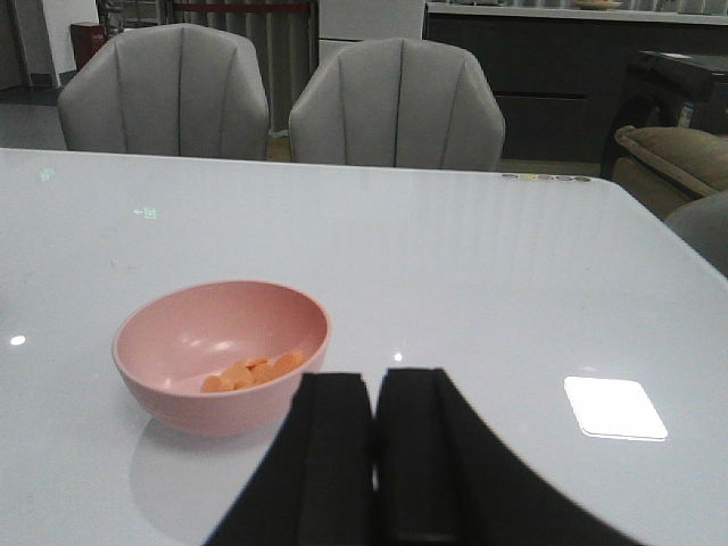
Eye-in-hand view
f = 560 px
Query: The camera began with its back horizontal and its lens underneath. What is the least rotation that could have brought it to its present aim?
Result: 63°.
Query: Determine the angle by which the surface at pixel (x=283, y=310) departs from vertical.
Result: 38°.
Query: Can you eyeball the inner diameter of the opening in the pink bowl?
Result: 13.2 centimetres.
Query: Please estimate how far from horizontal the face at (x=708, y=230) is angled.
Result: 54°.
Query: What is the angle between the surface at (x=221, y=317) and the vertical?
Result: 62°.
